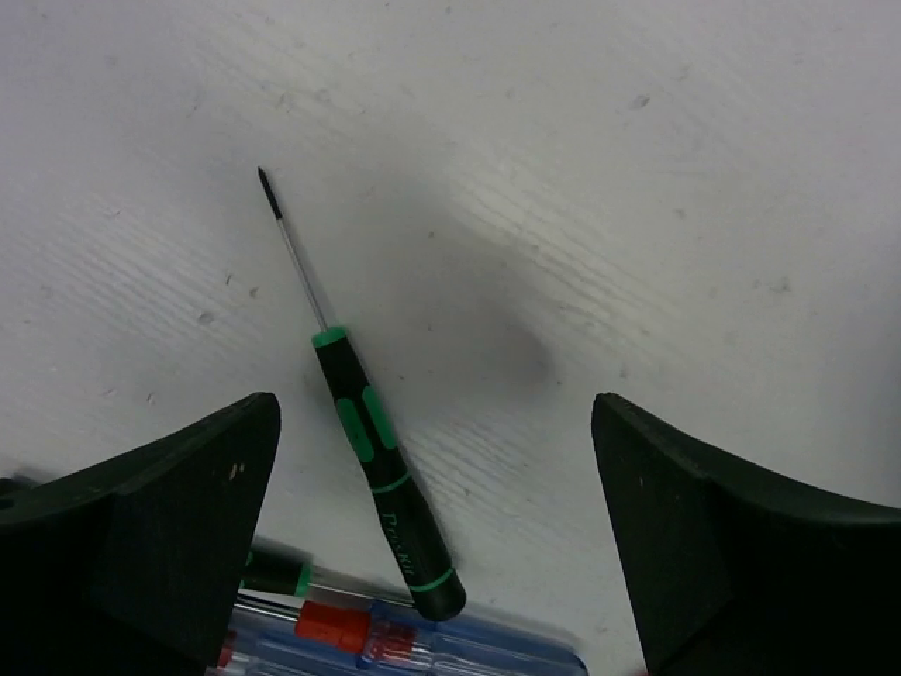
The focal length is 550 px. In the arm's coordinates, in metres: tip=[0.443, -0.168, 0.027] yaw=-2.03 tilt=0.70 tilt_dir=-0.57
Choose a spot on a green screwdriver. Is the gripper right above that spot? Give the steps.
Green screwdriver: pixel (377, 458)
Where the gripper would land: (429, 384)
Error right in the picture: about -0.016 m
Error up in the picture: about -0.020 m
Picture right, in the arm's axes = (cos(yaw), sin(yaw)) = (cos(-2.03), sin(-2.03)) = (-0.443, -0.896)
Picture up, in the arm's axes = (-sin(yaw), cos(yaw)) = (0.896, -0.443)
Move = error right * picture right + error up * picture up = -0.016 * (-0.443, -0.896) + (-0.020) * (0.896, -0.443) = (-0.011, 0.023) m
Goal = tip + move = (0.443, -0.168) + (-0.011, 0.023) = (0.432, -0.145) m
Distance to move = sqrt((-0.011)^2 + 0.023^2) = 0.025 m
Lined up (within 0.02 m)? 0.025 >= 0.02, so no
